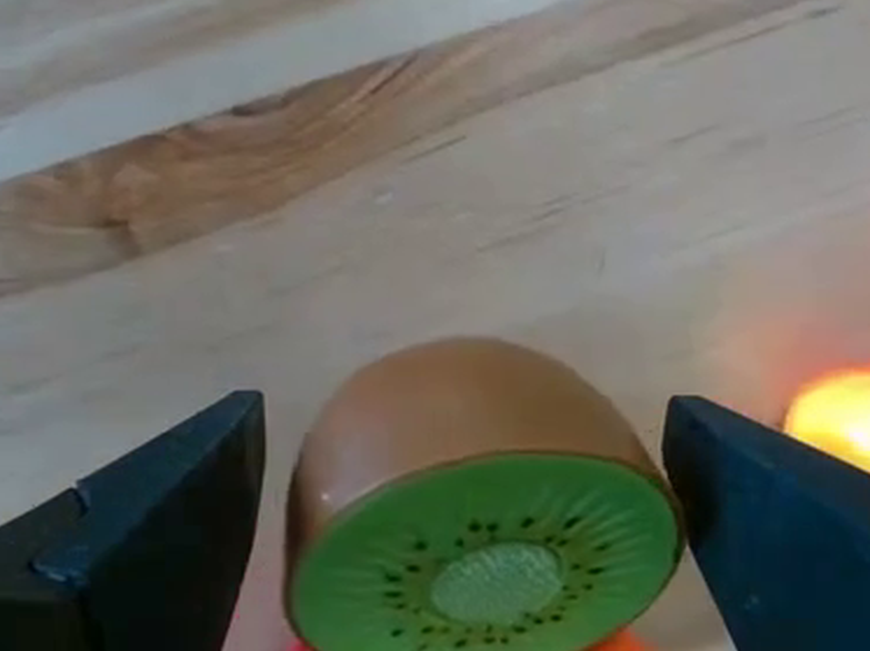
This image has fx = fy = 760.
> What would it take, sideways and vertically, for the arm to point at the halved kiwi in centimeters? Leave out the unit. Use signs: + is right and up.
+0.1, +0.0
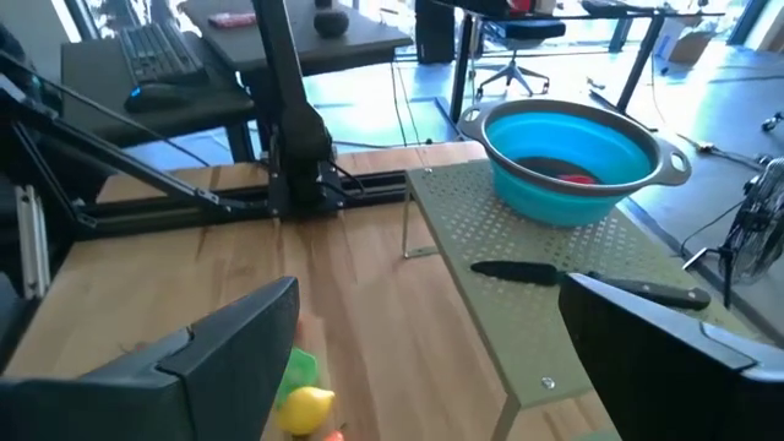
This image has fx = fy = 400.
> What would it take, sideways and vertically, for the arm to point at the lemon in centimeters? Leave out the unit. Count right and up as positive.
-10.5, -26.0
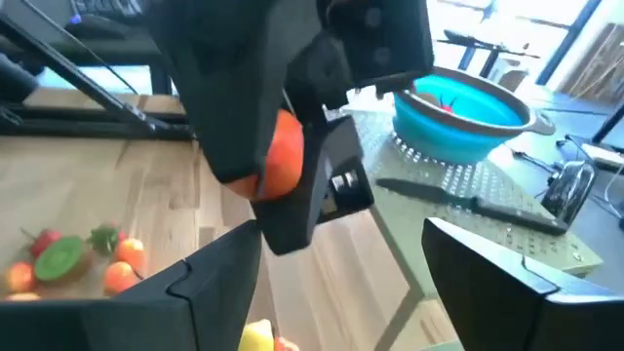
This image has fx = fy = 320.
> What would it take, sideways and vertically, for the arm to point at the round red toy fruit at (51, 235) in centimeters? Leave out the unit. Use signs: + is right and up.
-31.6, -13.4
